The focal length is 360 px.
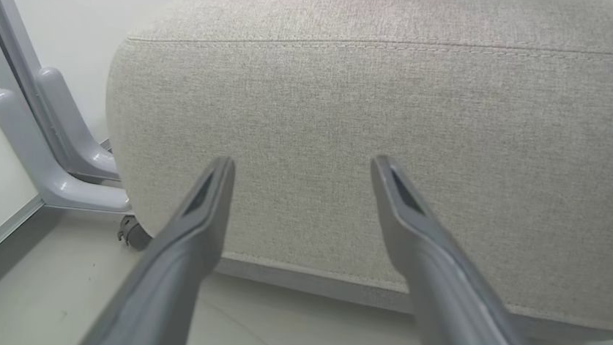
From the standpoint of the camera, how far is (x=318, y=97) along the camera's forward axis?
0.25m

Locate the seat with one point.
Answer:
(444, 130)

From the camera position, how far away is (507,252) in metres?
0.27

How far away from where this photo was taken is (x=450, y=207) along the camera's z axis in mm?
259

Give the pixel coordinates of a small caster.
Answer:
(133, 231)

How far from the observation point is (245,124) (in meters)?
0.27

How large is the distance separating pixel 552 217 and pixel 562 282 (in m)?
0.07

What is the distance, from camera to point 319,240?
12.50 inches

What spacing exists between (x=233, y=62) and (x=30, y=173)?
1.436 ft

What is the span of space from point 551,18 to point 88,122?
2.196 feet

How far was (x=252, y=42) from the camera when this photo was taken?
0.26m

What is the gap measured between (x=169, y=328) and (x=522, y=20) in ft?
0.85

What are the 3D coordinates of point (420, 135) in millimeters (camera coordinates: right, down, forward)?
(77, -25, 237)

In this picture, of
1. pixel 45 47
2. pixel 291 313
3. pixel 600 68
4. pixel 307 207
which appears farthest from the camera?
pixel 45 47

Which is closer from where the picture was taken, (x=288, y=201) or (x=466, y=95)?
(x=466, y=95)

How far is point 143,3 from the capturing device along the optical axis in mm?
687

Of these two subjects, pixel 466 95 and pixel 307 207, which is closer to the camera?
pixel 466 95

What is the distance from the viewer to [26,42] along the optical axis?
484 millimetres

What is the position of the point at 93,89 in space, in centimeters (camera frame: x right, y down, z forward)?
(-37.2, -14.5, 61.2)
